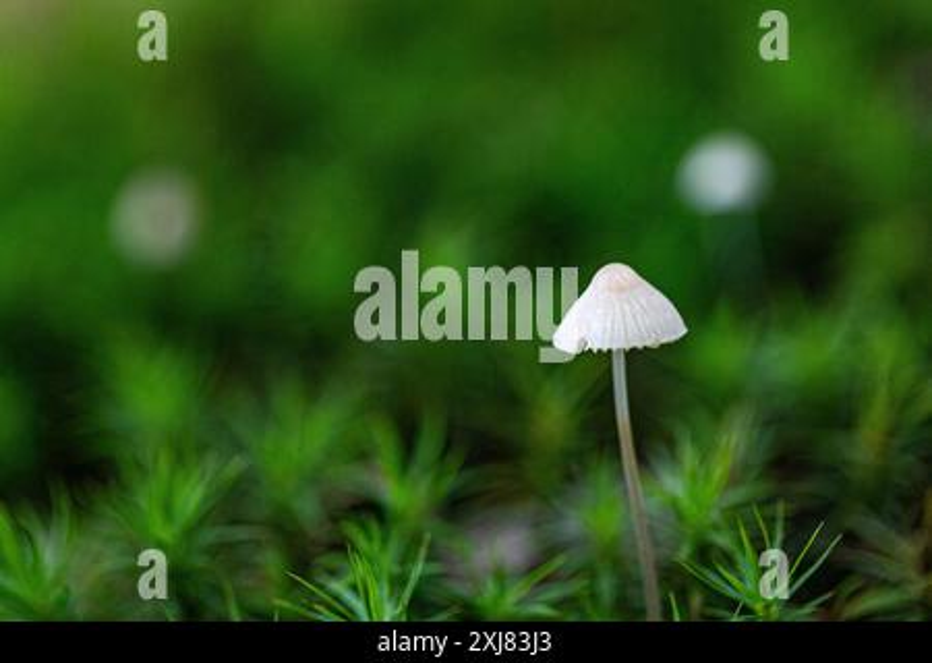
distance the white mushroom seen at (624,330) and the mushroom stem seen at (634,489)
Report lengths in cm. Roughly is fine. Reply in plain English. Straight line: 2cm.
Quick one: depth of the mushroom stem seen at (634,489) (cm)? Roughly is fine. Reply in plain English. 19cm from the camera.
